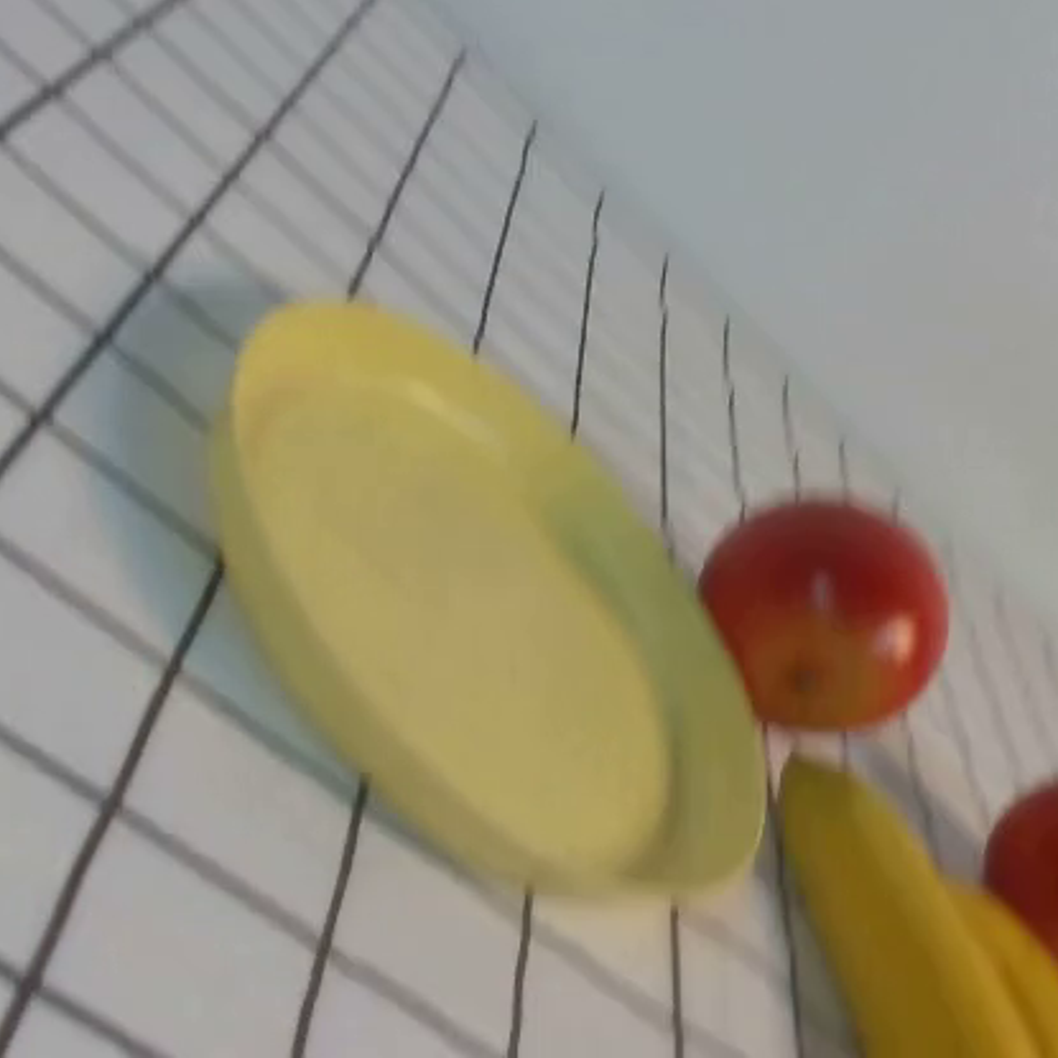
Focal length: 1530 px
If an object sitting exactly at the photo's centre swapped places with the apple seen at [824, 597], which way would the apple move, right or left?
Left
Pulling the apple toward the side edge of the photo it's closest to: right or left?
Right
